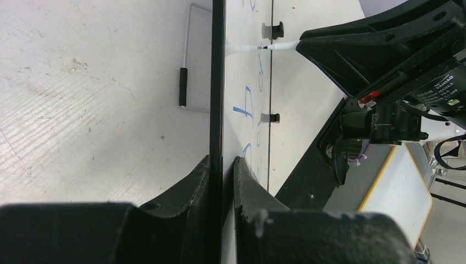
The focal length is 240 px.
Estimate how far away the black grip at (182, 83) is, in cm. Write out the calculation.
Physical size ~ 5.3 cm
Opposite edges: (182, 105), (183, 68)
Apparent size = sqrt((183 - 182)**2 + (105 - 68)**2) = 37 px
Distance = focal length * physical size / apparent size = 240 * 5.3 / 37 = 34.4 cm
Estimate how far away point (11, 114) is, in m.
0.236
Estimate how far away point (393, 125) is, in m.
0.417
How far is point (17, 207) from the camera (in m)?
0.034
